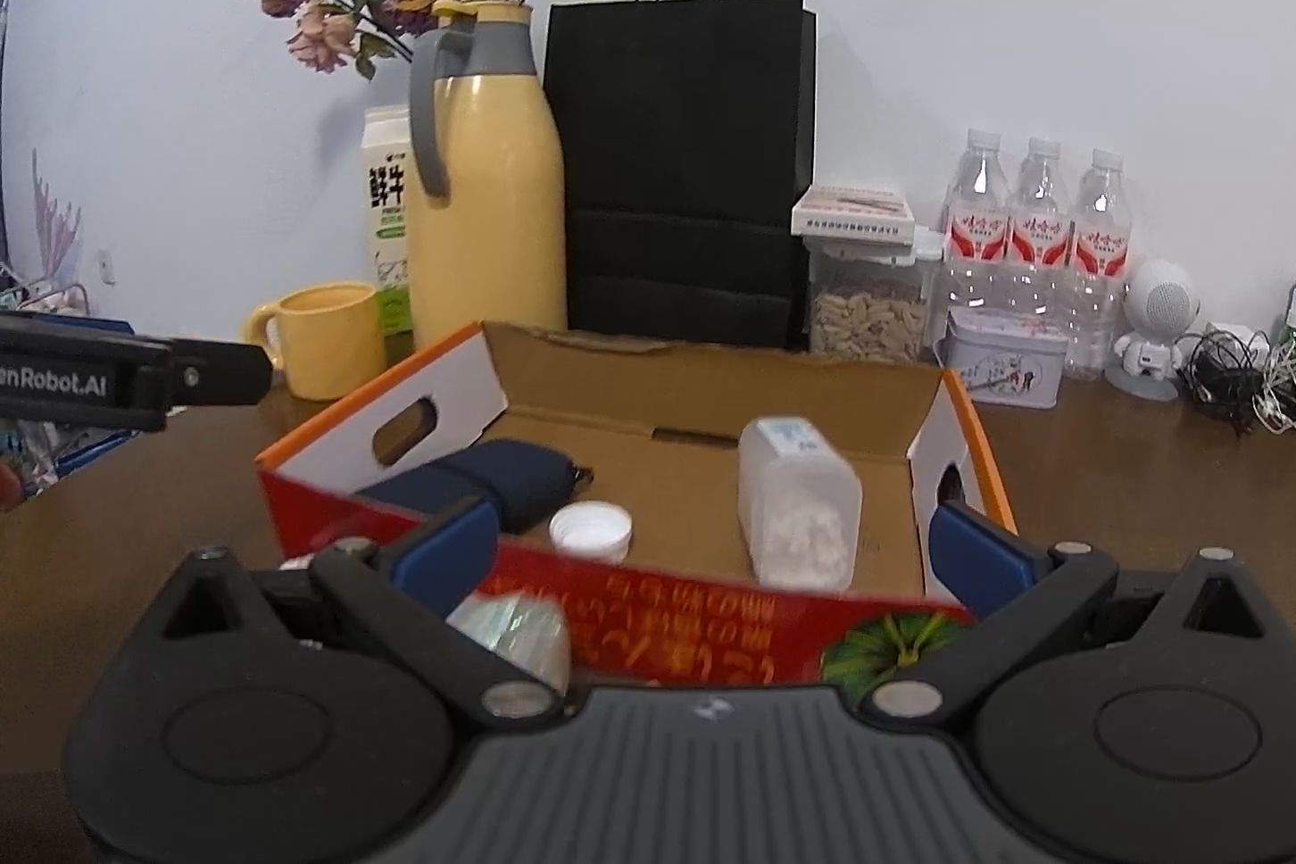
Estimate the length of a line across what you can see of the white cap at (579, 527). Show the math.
Physical size ~ 4.2 cm
Edges: (549, 522), (632, 536)
Size in pixels = sqrt((632 - 549)**2 + (536 - 522)**2) = 84 px
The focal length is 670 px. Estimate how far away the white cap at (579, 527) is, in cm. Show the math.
Distance = focal length * physical size / size in pixels = 670 * 4.2 / 84 = 33.5 cm
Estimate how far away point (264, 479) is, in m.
0.246
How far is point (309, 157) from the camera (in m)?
0.808
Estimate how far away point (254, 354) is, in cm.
16.8
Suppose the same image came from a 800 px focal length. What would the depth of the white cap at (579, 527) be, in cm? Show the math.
Distance = focal length * physical size / size in pixels = 800 * 4.2 / 84 = 40.0 cm
